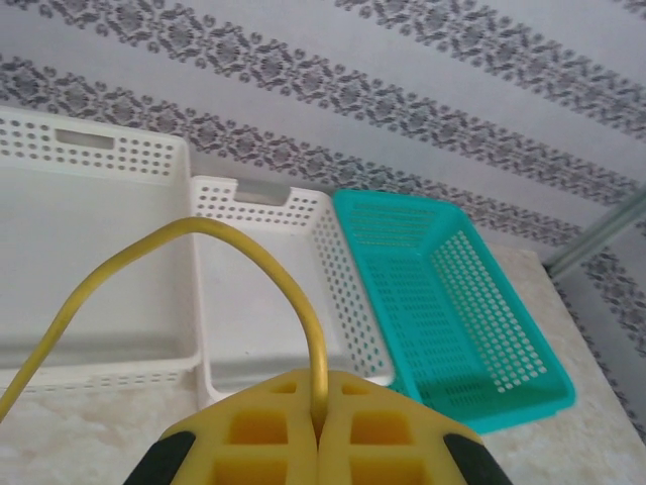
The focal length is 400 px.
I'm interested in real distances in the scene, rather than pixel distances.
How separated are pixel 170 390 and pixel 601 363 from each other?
2.731ft

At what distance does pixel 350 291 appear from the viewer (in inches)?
20.62

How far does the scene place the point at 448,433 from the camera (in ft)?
0.209

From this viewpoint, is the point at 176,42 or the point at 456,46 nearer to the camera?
the point at 176,42

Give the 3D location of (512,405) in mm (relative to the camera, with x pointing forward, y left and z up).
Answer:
(512, -255, -208)

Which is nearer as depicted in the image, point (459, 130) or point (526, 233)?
point (459, 130)

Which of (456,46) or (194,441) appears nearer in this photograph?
(194,441)

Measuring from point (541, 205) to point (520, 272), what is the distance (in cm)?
14.4

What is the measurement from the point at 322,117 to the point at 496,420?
46.0cm

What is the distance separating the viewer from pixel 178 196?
1.809 ft

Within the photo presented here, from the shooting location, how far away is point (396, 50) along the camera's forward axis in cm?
53.4

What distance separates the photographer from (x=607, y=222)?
82.2 centimetres

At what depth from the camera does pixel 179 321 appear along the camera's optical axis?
1.516 feet

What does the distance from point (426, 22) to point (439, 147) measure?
205mm

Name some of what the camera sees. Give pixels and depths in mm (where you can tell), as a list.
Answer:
- white baskets [217, 197]: 543 mm
- single yellow cable [202, 227]

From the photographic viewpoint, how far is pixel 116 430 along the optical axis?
37.5 cm

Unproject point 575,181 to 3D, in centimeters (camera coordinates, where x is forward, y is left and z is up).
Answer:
(74.7, -49.3, 12.2)

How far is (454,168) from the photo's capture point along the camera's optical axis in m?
0.698
